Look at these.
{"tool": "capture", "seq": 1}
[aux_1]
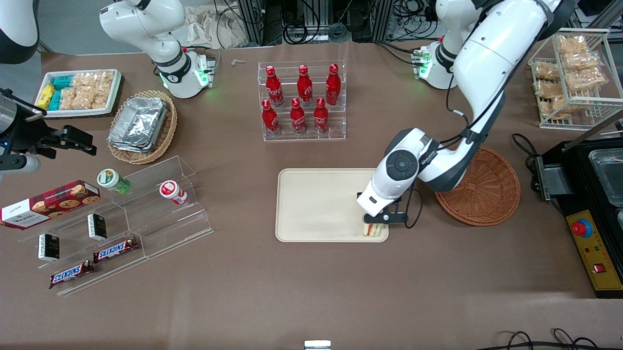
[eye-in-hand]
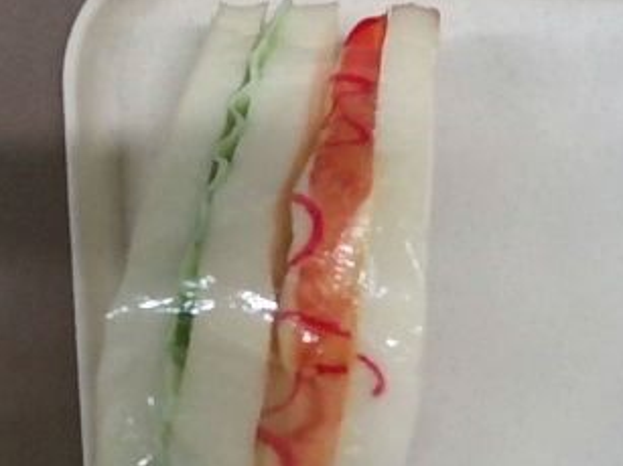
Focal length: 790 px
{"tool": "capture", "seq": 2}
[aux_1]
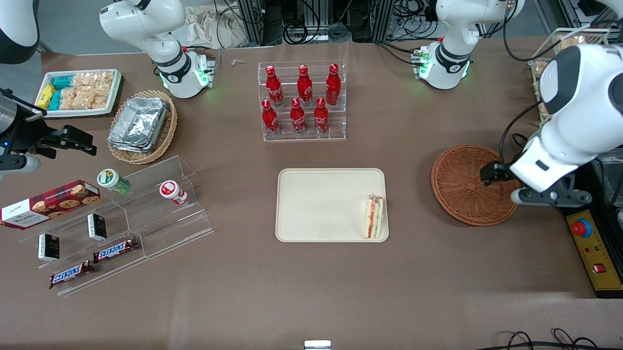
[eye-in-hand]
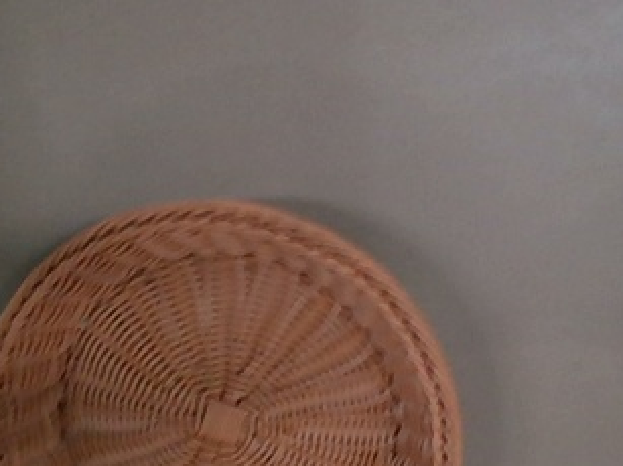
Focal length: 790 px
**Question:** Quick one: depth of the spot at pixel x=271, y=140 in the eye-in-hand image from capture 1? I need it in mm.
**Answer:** The z-distance from the camera to the spot at pixel x=271, y=140 in the eye-in-hand image from capture 1 is 154 millimetres.

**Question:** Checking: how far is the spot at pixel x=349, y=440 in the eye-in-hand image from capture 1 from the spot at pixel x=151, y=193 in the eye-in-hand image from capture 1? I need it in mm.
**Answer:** The segment joining the spot at pixel x=349, y=440 in the eye-in-hand image from capture 1 and the spot at pixel x=151, y=193 in the eye-in-hand image from capture 1 has a length of 61 millimetres.

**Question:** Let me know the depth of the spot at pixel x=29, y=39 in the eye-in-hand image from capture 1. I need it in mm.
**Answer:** The camera's distance to the spot at pixel x=29, y=39 in the eye-in-hand image from capture 1 comes out to 205 millimetres.

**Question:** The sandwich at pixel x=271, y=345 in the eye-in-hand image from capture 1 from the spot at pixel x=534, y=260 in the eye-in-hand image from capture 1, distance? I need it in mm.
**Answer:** From the sandwich at pixel x=271, y=345 in the eye-in-hand image from capture 1 to the spot at pixel x=534, y=260 in the eye-in-hand image from capture 1 it is 104 millimetres.

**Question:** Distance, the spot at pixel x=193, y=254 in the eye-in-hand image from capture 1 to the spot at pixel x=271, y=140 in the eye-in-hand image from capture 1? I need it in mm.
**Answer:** Measured in 3D, the distance from the spot at pixel x=193, y=254 in the eye-in-hand image from capture 1 to the spot at pixel x=271, y=140 in the eye-in-hand image from capture 1 is 29 millimetres.

